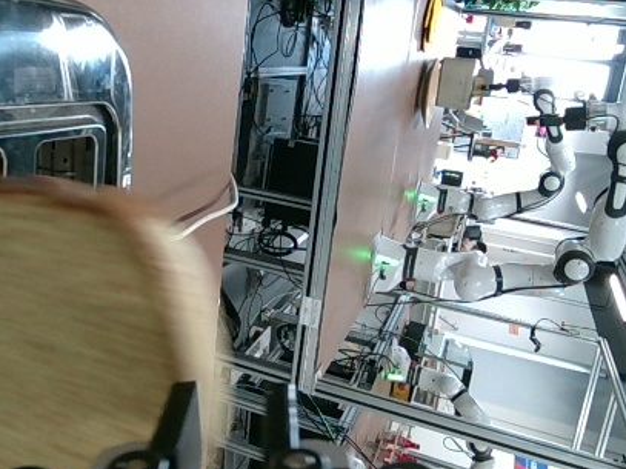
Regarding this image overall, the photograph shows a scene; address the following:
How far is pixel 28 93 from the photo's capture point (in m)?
0.202

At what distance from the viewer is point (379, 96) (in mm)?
1665

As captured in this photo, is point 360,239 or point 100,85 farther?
point 360,239

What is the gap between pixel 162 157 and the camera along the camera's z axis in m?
0.628

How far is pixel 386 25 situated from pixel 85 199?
153.1 cm

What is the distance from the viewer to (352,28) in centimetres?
131.3

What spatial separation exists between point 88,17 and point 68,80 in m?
0.029

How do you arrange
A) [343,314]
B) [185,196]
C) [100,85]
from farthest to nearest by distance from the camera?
[343,314] → [185,196] → [100,85]

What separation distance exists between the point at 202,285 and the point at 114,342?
0.032 meters

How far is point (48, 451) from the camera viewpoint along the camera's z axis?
19.2 cm

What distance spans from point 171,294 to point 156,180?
1.571 feet

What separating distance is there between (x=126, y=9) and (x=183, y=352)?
1.429ft

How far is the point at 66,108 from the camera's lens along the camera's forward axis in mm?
223

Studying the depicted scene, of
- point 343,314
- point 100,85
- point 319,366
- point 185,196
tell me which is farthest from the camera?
point 343,314

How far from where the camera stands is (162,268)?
16.7cm

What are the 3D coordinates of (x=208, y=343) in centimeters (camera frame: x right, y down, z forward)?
(-3.1, 3.2, 17.5)

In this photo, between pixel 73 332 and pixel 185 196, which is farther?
pixel 185 196

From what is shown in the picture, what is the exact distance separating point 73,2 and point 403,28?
5.646 ft

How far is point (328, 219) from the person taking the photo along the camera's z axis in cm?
146.0

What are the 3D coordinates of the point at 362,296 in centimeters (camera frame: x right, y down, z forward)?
(15.8, 20.0, 199.7)

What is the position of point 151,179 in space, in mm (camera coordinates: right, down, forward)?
(-171, -59, 616)

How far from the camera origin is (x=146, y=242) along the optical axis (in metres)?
0.166

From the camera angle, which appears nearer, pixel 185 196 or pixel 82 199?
pixel 82 199
